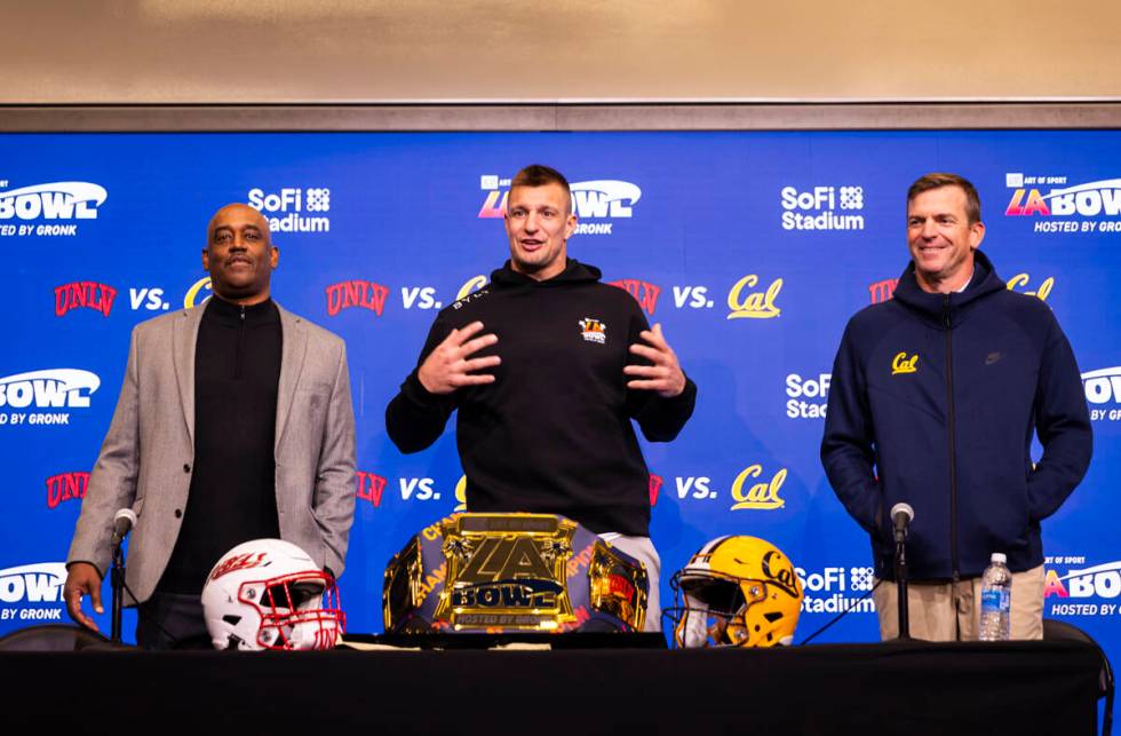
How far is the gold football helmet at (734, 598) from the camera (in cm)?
327.7
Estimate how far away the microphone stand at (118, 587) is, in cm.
305.3
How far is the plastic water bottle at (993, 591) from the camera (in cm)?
325.6
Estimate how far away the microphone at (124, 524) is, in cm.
300.0
